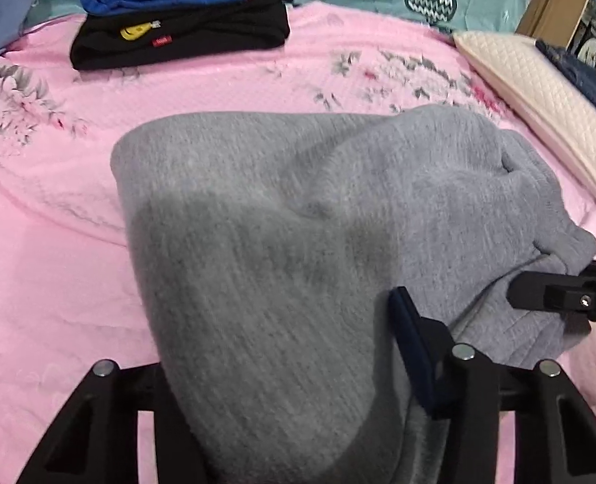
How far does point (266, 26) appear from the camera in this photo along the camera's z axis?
29.3cm

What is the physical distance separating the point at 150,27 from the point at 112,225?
22.7cm

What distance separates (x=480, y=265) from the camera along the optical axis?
133 millimetres

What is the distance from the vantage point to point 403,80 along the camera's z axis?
1.268 feet

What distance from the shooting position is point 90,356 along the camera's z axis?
0.149m

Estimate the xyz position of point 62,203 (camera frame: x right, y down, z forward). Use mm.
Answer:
(-197, -26, 198)

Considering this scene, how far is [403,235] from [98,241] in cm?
20.3

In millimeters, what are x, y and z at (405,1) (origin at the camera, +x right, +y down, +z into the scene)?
(235, -549, 507)

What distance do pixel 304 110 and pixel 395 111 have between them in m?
0.120

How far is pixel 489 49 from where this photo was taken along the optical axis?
0.449m

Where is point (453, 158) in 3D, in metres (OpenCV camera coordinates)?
(0.085, -0.045, 0.148)

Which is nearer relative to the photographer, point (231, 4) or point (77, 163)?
point (77, 163)

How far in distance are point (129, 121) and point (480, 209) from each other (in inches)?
11.88

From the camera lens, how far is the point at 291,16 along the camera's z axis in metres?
0.390

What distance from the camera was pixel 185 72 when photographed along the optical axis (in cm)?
29.5

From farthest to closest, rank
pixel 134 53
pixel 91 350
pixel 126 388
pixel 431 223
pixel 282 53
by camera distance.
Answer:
pixel 282 53, pixel 134 53, pixel 91 350, pixel 431 223, pixel 126 388

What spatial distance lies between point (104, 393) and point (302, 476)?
56 millimetres

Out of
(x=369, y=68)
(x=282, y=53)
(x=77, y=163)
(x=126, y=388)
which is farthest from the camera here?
(x=369, y=68)

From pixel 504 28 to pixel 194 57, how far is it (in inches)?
33.08

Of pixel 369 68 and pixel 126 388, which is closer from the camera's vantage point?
pixel 126 388

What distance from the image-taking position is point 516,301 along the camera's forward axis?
12.8cm

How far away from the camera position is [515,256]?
13.4cm
